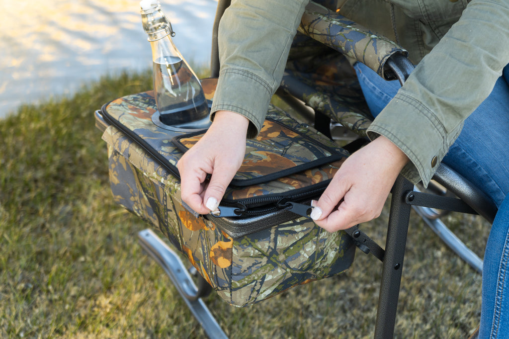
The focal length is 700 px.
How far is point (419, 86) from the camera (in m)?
0.87
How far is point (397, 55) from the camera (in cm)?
92.2
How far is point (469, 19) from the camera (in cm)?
88.7
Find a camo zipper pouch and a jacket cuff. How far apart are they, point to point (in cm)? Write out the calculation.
Camo zipper pouch: at (252, 209), depth ~ 91.4 cm
Jacket cuff: at (414, 135), depth ~ 85.8 cm
Gap in the image plane ~ 21.9 cm
Depth gap = 91.4 - 85.8 = 5.6 cm
Distance = sqrt(gap in the image plane**2 + depth gap**2) = sqrt(21.9**2 + 5.6**2) = 22.6 cm
